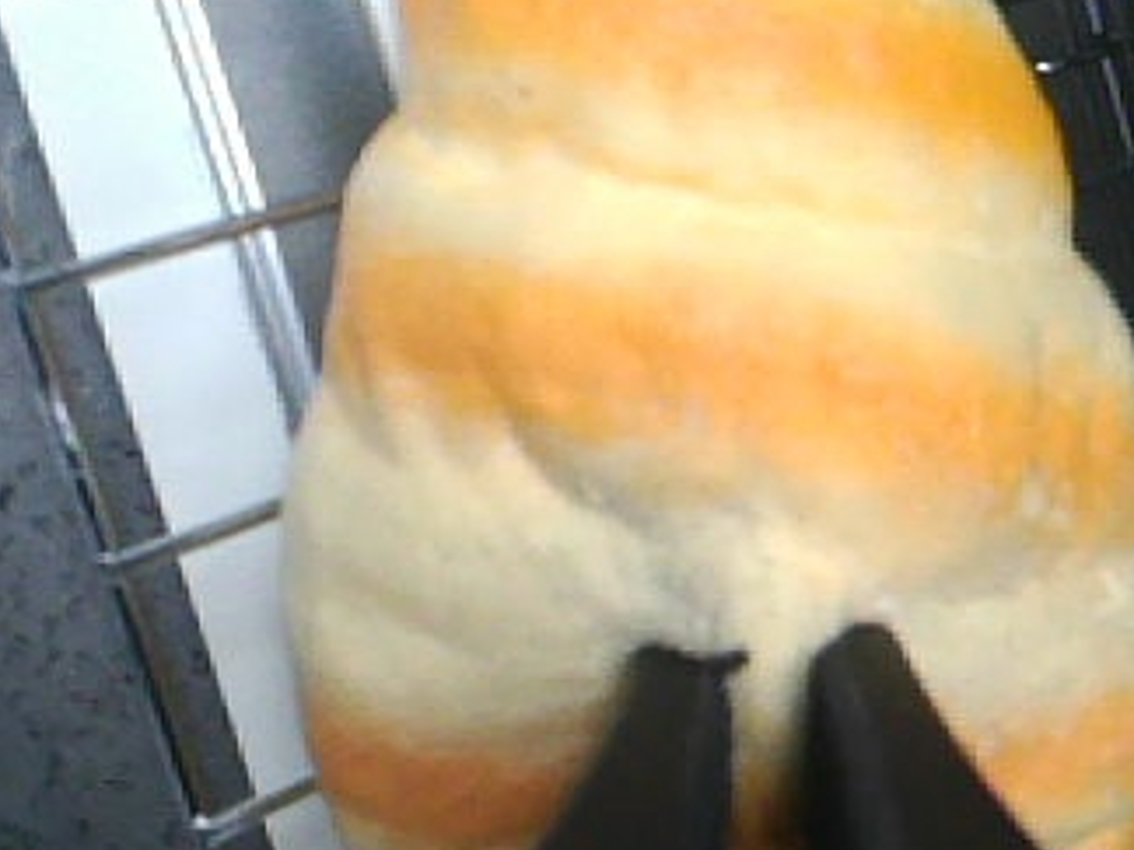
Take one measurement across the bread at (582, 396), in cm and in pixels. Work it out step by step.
Physical span ≈ 6.5 cm
Endpoints: (283, 509), (1072, 212)
Apparent span = √((1072 − 283)² + (509 − 212)²) = 843 px
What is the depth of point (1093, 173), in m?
0.273
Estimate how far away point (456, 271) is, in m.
0.117
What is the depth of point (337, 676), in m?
0.120
